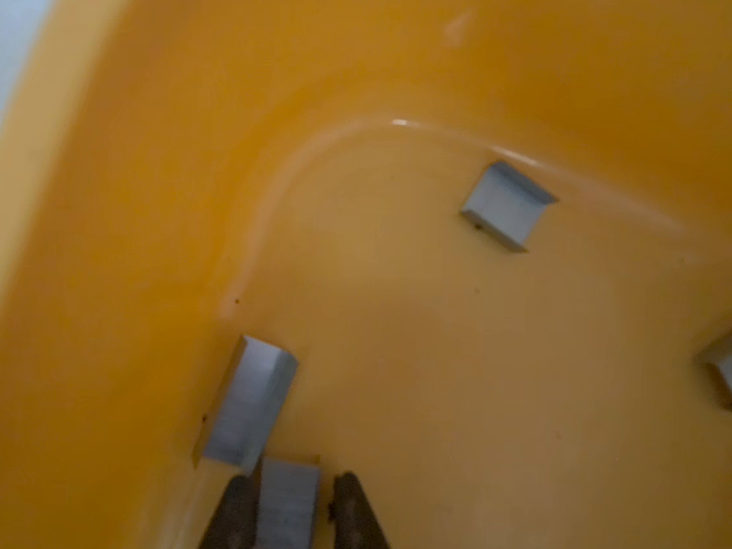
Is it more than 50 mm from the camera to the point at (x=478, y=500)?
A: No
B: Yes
B: Yes
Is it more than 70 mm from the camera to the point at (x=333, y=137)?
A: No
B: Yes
B: Yes
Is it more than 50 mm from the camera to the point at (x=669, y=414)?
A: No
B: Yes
B: Yes
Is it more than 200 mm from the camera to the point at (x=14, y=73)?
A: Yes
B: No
B: No
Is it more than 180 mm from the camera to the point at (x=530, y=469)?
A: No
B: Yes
A: No
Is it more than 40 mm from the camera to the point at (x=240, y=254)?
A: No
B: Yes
B: Yes
